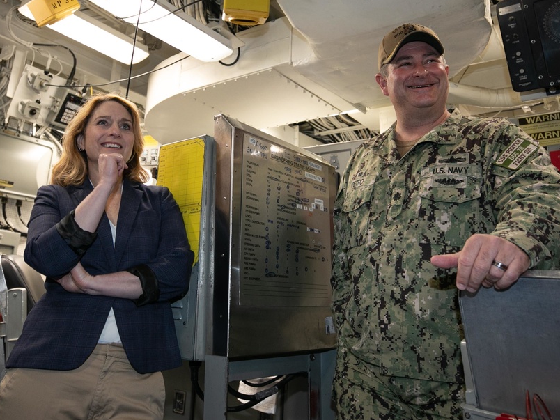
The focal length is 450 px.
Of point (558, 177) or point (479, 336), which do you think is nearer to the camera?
point (479, 336)

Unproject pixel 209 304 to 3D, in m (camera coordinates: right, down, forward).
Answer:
(-0.25, 0.34, 1.60)

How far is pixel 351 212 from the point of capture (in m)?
1.75

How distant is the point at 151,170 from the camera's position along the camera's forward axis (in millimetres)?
2581

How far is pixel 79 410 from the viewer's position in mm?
1327

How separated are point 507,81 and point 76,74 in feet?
15.6

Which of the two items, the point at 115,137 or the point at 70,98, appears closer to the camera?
the point at 115,137

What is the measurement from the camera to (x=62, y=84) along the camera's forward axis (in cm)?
475

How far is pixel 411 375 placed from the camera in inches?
53.4

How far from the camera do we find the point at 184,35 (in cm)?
316

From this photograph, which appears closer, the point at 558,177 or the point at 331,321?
the point at 558,177

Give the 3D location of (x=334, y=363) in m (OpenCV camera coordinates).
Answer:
(0.25, 0.70, 2.04)

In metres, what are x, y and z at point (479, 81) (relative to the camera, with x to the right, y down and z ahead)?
(2.03, -1.30, 4.61)

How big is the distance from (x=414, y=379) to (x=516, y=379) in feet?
2.11

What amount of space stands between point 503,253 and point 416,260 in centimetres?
62

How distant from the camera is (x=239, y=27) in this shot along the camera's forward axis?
406 cm

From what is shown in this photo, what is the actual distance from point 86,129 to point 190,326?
2.87ft

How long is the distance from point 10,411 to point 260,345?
2.66ft

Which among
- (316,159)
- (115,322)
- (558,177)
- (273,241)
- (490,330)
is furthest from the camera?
(316,159)

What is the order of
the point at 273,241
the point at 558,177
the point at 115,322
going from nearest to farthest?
the point at 558,177
the point at 115,322
the point at 273,241

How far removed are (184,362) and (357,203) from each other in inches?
58.9

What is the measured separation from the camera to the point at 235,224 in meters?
1.67

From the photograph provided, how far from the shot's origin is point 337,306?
175 centimetres
